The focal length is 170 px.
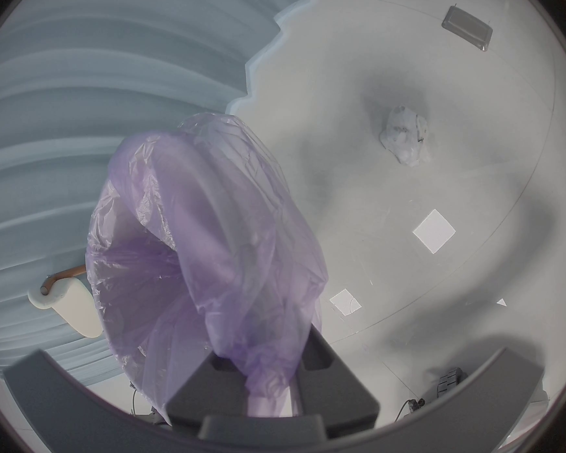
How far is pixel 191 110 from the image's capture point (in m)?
0.426

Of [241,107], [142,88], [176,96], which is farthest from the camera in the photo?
[241,107]

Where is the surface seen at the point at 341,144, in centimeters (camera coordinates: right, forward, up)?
(14.0, 36.1, 19.0)

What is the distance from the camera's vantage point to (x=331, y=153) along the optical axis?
38.0cm

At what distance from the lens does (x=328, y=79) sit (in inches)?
12.94

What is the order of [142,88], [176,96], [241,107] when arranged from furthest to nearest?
[241,107], [176,96], [142,88]

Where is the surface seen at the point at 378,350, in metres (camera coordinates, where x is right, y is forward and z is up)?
(0.287, 0.398, -0.370)

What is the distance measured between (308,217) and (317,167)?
135mm

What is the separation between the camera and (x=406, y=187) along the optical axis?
0.988ft

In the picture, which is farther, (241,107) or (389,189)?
(241,107)

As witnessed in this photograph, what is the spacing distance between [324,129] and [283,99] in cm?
16.5

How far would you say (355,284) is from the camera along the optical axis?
0.412 meters

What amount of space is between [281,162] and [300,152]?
69mm

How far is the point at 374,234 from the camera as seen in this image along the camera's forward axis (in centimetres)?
36.3

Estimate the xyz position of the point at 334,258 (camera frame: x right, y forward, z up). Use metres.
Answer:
(0.138, 0.435, -0.085)

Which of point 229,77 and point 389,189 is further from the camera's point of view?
point 229,77

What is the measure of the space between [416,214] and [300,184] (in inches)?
11.53

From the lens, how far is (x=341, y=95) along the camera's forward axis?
1.067 ft

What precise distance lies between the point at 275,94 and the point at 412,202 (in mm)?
473

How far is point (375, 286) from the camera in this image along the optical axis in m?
0.381

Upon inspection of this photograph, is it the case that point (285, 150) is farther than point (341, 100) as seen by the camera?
Yes

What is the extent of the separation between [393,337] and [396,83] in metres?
0.622

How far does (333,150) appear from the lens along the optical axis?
1.234 ft
